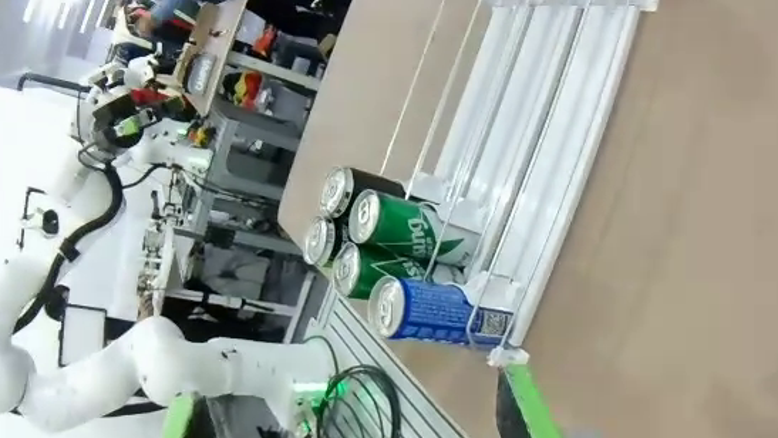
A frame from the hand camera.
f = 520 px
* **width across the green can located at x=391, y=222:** 0.053m
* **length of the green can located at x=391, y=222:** 0.137m
